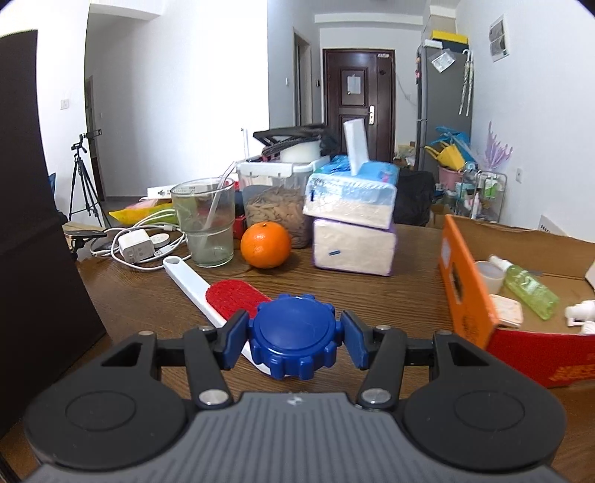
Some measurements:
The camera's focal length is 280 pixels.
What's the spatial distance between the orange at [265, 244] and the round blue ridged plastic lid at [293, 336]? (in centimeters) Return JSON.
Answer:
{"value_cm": 21.9}
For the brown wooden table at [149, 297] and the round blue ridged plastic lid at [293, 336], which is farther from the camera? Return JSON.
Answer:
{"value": "brown wooden table"}
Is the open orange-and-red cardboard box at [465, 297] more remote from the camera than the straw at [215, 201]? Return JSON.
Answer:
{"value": false}
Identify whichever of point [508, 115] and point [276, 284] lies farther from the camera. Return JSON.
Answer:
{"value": "point [508, 115]"}
